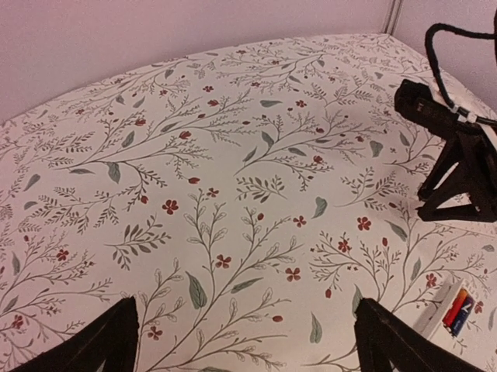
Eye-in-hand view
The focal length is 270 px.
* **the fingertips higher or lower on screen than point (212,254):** lower
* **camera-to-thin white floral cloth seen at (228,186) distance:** 27.6 cm
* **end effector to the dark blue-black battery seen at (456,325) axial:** 2.7 cm
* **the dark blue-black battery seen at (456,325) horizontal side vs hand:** right
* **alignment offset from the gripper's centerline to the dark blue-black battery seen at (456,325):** 18.5 cm right, 9.6 cm down
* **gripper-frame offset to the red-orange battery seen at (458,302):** 19.6 cm right, 8.8 cm down, 4.7 cm forward
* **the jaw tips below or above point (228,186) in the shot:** below
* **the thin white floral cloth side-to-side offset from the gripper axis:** 1.9 cm left
